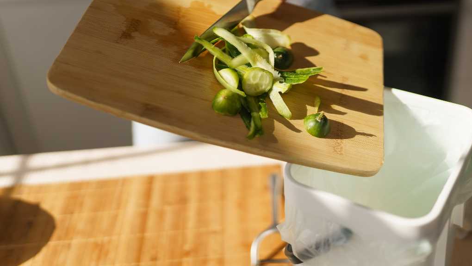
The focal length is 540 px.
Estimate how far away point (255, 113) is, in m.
0.724
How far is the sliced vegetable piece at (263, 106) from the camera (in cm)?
75.6
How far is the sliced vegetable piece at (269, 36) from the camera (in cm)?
87.0
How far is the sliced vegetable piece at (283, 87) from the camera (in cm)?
77.4
